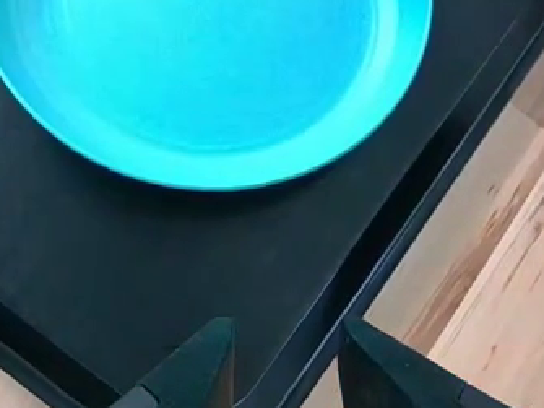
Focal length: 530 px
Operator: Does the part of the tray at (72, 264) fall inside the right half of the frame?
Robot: no
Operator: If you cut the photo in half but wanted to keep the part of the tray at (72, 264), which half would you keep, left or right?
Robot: left
